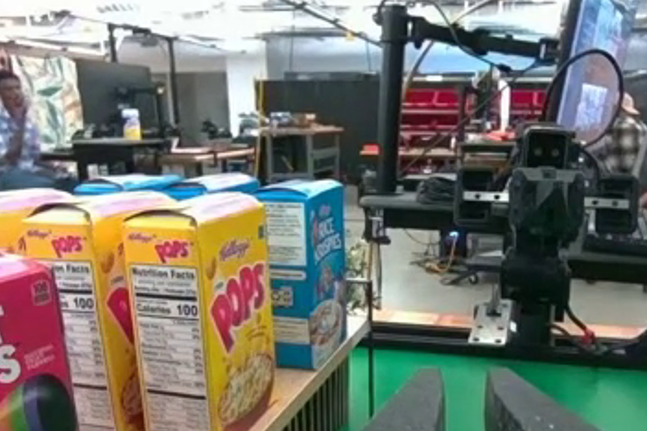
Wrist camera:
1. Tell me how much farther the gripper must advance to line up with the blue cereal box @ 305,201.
The blue cereal box @ 305,201 is 26.4 cm ahead.
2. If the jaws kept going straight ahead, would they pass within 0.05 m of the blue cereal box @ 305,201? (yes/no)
no
